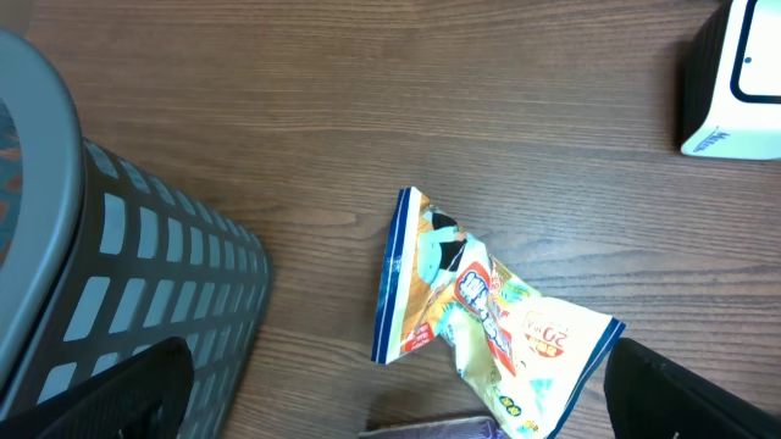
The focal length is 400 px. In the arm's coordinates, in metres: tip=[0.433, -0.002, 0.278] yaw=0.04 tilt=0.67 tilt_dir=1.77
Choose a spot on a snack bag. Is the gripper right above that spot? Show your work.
Snack bag: at (532, 342)
Spot straight below the gripper: (425, 322)
Offset right in the picture: about 0.083 m
Offset up in the picture: about -0.016 m
Picture right, in the arm's axes = (cos(yaw), sin(yaw)) = (cos(0.04), sin(0.04)) = (0.999, 0.040)
Picture up, in the arm's axes = (-sin(yaw), cos(yaw)) = (-0.040, 0.999)
Move = offset right * picture right + offset up * picture up = 0.083 * (0.999, 0.040) + (-0.016) * (-0.040, 0.999) = (0.084, -0.013) m
Target = tip + move = (0.433, -0.002) + (0.084, -0.013) = (0.517, -0.015) m
Distance to move = sqrt(0.084^2 + (-0.013)^2) = 0.085 m
Lined up (within 0.02 m)? 0.085 >= 0.02, so no
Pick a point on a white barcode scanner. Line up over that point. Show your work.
White barcode scanner: at (730, 123)
Spot straight below the gripper: (425, 322)
Offset right in the picture: about 0.236 m
Offset up in the picture: about 0.151 m
Picture right, in the arm's axes = (cos(yaw), sin(yaw)) = (cos(0.04), sin(0.04)) = (0.999, 0.040)
Picture up, in the arm's axes = (-sin(yaw), cos(yaw)) = (-0.040, 0.999)
Move = offset right * picture right + offset up * picture up = 0.236 * (0.999, 0.040) + 0.151 * (-0.040, 0.999) = (0.230, 0.160) m
Target = tip + move = (0.433, -0.002) + (0.230, 0.160) = (0.663, 0.158) m
Distance to move = sqrt(0.230^2 + 0.160^2) = 0.280 m
Lined up already (within 0.02 m)? 0.280 >= 0.02, so no
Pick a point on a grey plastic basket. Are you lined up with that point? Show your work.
Grey plastic basket: at (134, 270)
Spot straight below the gripper: (425, 322)
Offset right in the picture: about -0.130 m
Offset up in the picture: about 0.027 m
Picture right, in the arm's axes = (cos(yaw), sin(yaw)) = (cos(0.04), sin(0.04)) = (0.999, 0.040)
Picture up, in the arm's axes = (-sin(yaw), cos(yaw)) = (-0.040, 0.999)
Move = offset right * picture right + offset up * picture up = -0.130 * (0.999, 0.040) + 0.027 * (-0.040, 0.999) = (-0.131, 0.022) m
Target = tip + move = (0.433, -0.002) + (-0.131, 0.022) = (0.302, 0.020) m
Distance to move = sqrt((-0.131)^2 + 0.022^2) = 0.133 m
Lined up (within 0.02 m)? 0.133 >= 0.02, so no
